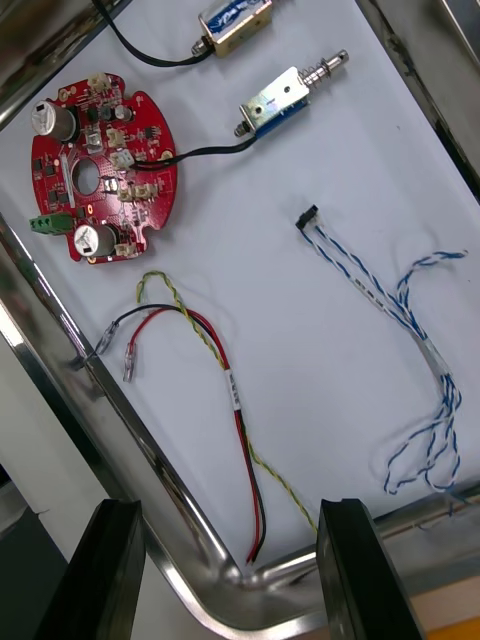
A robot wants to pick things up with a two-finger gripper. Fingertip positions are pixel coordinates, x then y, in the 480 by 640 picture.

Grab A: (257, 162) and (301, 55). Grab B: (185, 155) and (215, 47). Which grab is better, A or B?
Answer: A

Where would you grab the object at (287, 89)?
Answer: [[251, 78], [295, 146]]

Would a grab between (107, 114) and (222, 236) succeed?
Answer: No

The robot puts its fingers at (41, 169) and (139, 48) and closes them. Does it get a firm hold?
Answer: Yes

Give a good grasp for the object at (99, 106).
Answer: [[25, 160], [174, 99]]

